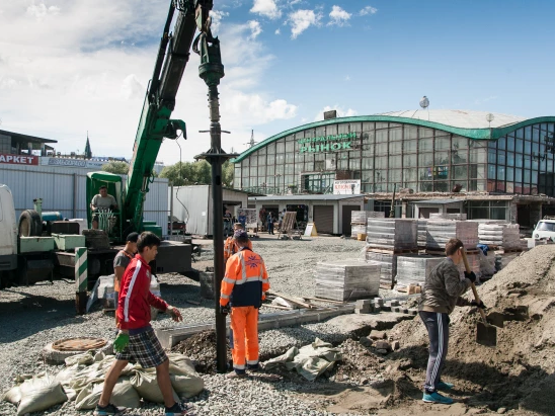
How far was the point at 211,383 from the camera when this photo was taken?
5590 millimetres

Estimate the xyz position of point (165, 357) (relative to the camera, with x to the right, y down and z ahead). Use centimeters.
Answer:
(-112, 149, 472)

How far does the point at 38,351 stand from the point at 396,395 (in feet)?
16.1

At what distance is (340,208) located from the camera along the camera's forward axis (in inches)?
1428

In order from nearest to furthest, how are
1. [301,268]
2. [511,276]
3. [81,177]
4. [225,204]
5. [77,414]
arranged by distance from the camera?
[77,414]
[511,276]
[301,268]
[81,177]
[225,204]

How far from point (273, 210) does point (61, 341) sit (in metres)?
35.5

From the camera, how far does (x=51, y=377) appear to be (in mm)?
5228

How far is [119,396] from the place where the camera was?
480 centimetres

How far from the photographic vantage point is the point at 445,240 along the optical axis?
499 inches

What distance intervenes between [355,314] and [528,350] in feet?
10.5

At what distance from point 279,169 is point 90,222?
131 feet

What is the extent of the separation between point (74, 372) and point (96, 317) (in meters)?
3.40

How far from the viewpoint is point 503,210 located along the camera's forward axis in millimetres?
33977

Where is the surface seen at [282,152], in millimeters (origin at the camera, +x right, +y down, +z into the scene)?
(482, -6047, 51647)

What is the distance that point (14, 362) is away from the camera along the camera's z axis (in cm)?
618

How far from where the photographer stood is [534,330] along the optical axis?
6656 millimetres

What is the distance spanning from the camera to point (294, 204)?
4060 centimetres

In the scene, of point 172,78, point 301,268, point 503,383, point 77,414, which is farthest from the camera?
point 301,268

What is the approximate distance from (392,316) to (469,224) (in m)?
5.16

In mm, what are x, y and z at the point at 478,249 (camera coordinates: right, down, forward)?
(5572, 1151, 13318)

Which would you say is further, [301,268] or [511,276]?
[301,268]

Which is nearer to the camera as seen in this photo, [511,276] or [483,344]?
[483,344]

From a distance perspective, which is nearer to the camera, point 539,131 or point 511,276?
point 511,276
